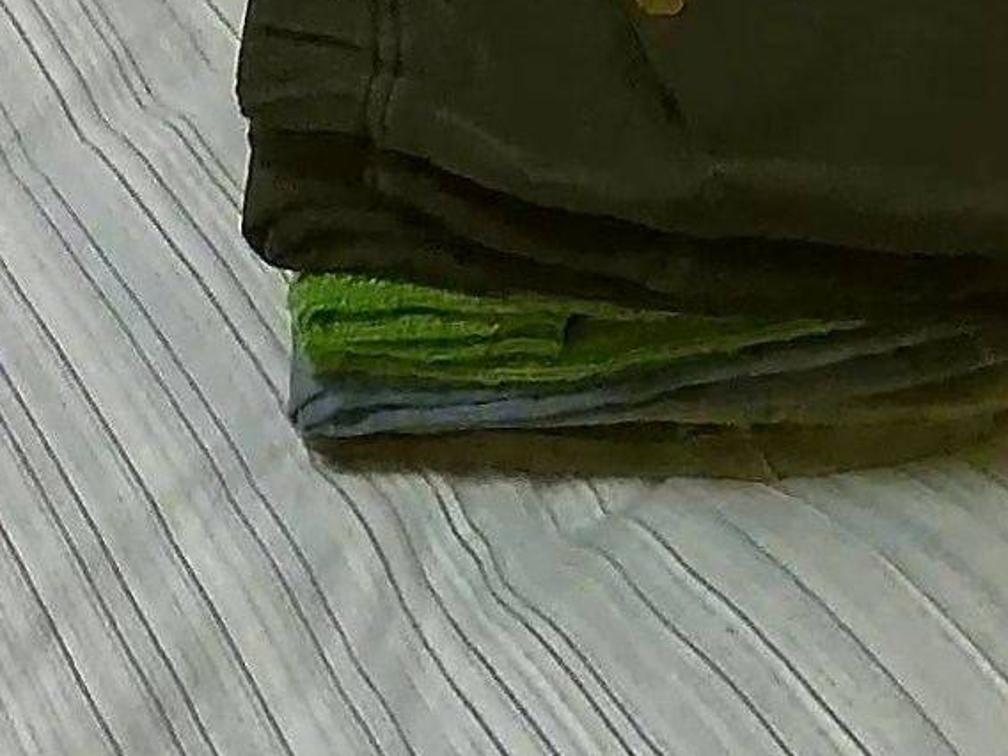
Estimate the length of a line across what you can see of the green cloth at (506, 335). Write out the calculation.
Physical size ≈ 14.2 cm
Edge pixels: (291, 321), (748, 351)
Size in the image = √((748 − 291)² + (351 − 321)²) = 458 px
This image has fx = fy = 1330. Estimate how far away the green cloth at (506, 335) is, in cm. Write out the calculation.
Depth = focal length × physical size / size in the image = 1330 × 14.2 / 458 = 41.2 cm
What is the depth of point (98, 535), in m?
0.465
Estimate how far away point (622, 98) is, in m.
0.349
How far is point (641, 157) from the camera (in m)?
0.338
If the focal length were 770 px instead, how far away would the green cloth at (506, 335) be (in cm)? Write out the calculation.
Depth = focal length × physical size / size in the image = 770 × 14.2 / 458 = 23.9 cm
